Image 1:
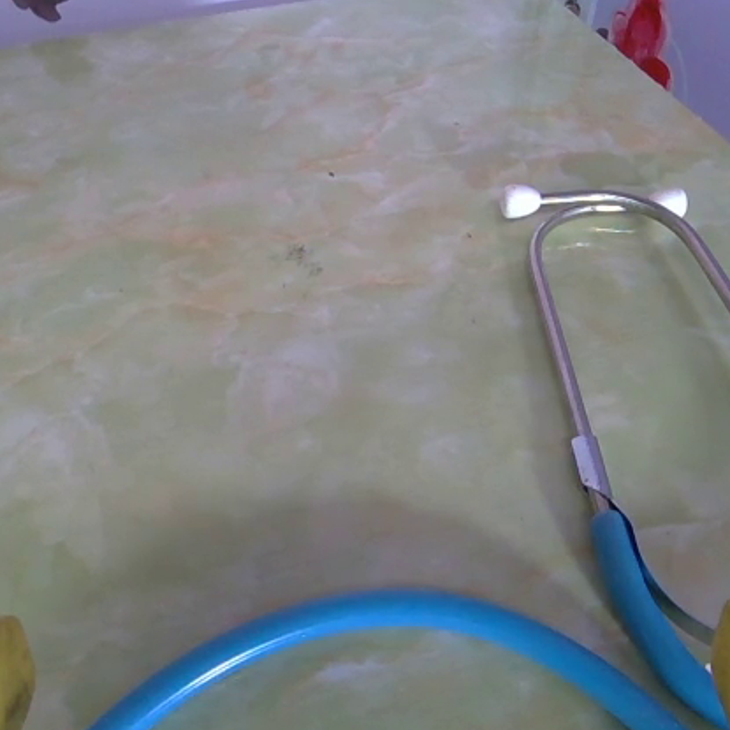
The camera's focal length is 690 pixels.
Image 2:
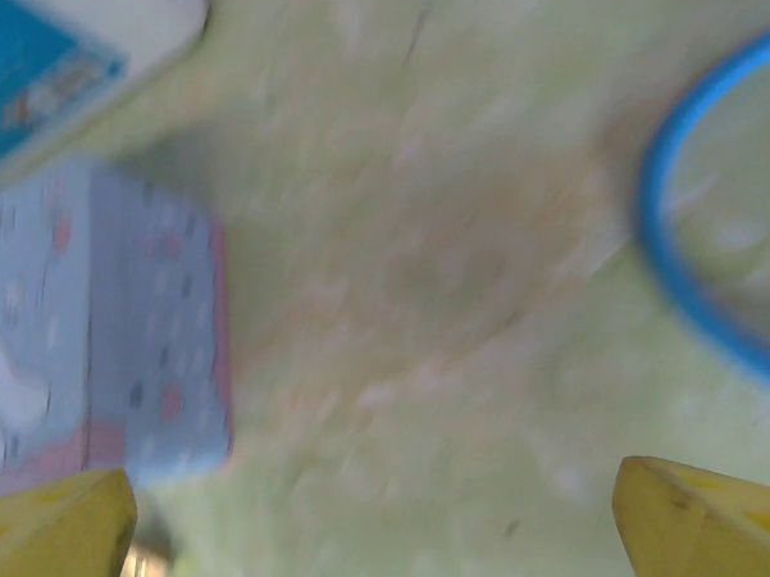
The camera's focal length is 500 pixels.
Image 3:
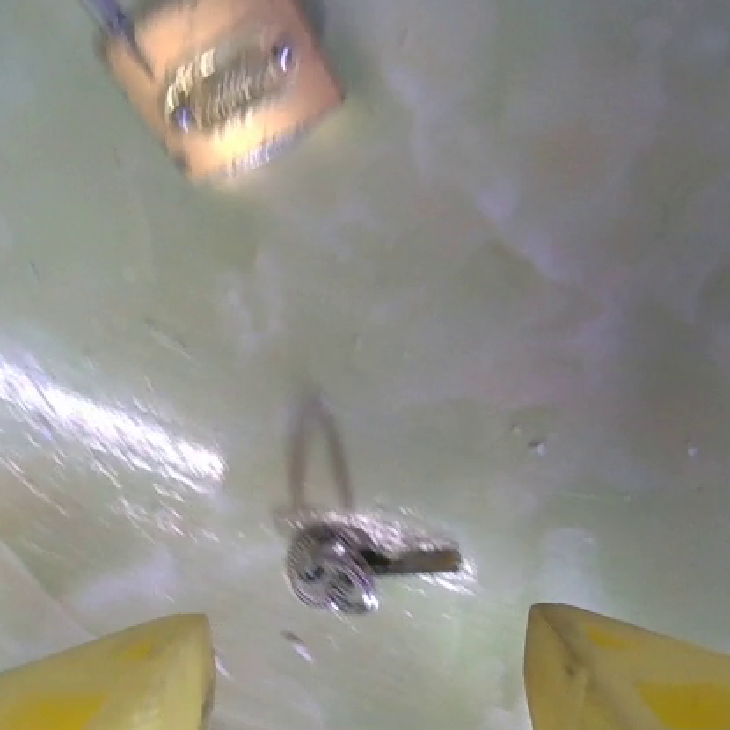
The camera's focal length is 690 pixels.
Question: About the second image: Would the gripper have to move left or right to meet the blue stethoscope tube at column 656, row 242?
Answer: right

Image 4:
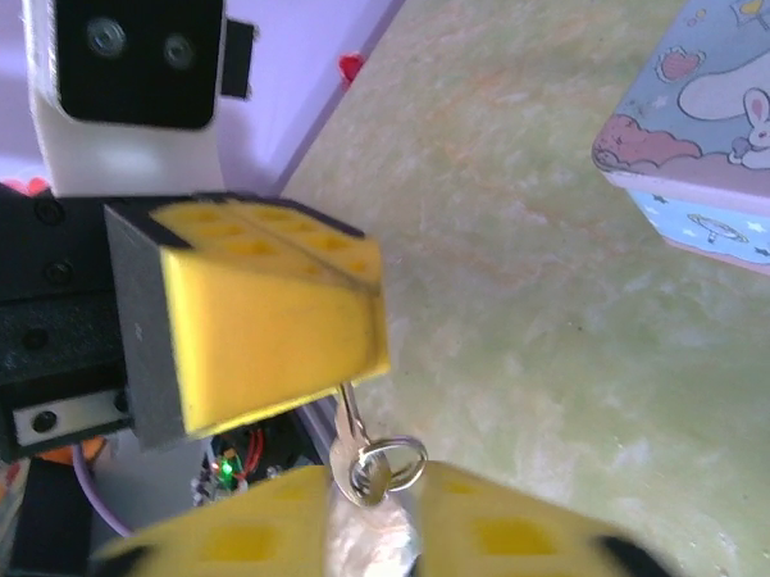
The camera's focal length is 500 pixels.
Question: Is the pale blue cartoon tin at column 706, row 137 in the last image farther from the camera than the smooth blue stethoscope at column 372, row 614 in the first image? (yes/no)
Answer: yes

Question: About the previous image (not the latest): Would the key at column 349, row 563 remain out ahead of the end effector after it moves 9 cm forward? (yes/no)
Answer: no

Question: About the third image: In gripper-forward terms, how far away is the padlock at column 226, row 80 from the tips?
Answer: 4.3 cm

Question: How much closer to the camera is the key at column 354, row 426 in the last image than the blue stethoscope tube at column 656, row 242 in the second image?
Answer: 6.1 cm

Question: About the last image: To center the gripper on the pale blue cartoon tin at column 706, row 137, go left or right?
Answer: right

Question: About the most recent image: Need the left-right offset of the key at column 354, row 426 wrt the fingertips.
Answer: left: 0.4 cm

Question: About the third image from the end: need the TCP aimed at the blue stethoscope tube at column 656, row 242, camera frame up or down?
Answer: up

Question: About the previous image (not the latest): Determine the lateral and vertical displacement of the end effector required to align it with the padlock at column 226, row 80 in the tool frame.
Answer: left: 2.1 cm / up: 6.9 cm

